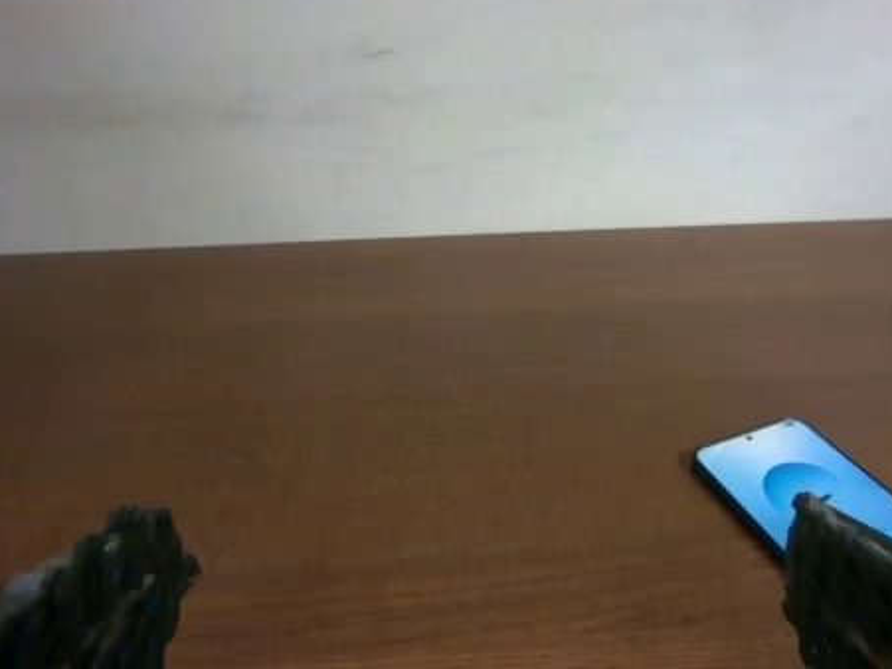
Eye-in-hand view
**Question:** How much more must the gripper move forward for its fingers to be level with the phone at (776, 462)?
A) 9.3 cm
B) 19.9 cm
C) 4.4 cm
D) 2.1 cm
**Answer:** B

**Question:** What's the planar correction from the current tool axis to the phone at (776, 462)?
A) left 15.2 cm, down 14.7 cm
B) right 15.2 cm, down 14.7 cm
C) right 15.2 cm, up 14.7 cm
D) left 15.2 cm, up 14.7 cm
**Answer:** B

